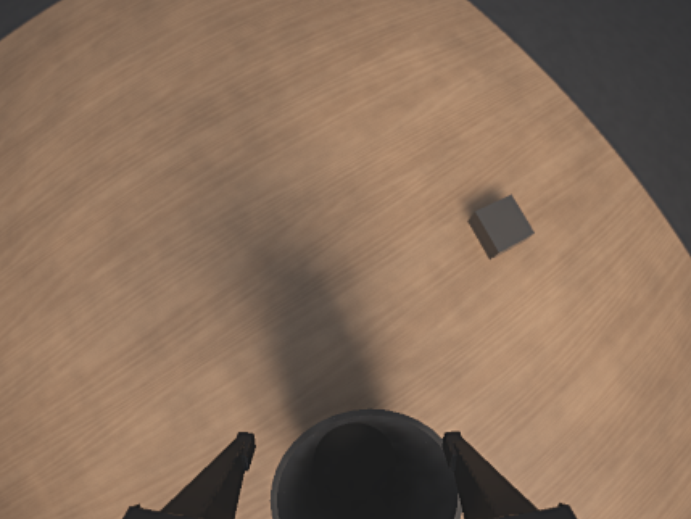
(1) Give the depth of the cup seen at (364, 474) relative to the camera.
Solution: 26.6 cm
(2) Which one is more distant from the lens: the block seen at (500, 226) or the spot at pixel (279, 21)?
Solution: the spot at pixel (279, 21)
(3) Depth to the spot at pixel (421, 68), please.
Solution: 37.2 cm
